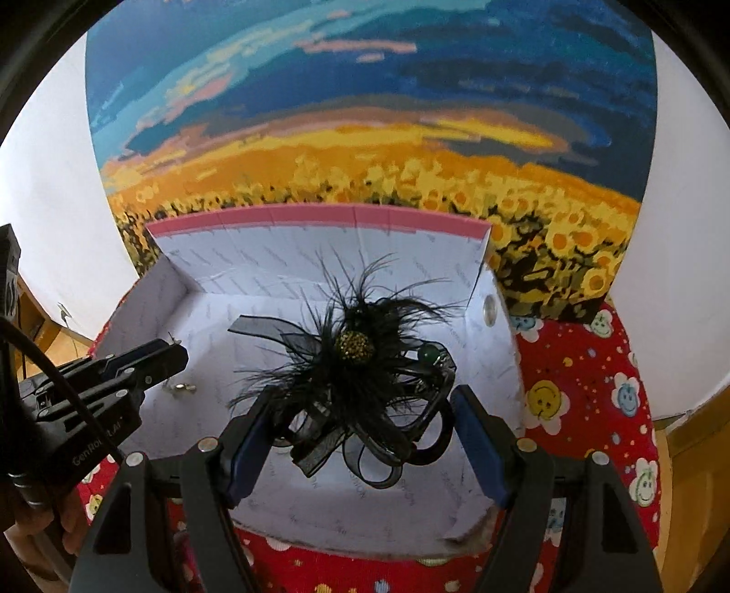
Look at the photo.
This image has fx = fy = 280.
1. Find the depth of point [452, 523]. Round it.
about 0.11 meters
2. camera to the tabletop at [589, 392] distance pls
Round it.
about 0.15 meters
3. Of point [520, 454] and point [128, 318], which lies nearer to the camera?
point [520, 454]
4. What's the camera depth reading for point [488, 456]? Round it.
about 0.07 meters
